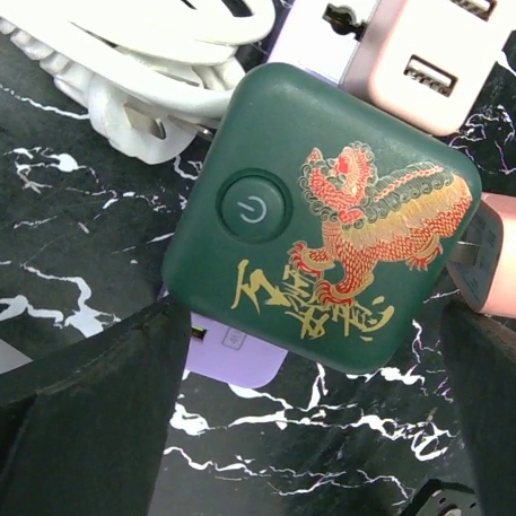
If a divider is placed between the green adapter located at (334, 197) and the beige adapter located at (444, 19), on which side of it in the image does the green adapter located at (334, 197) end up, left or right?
Left
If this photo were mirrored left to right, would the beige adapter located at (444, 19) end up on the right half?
No
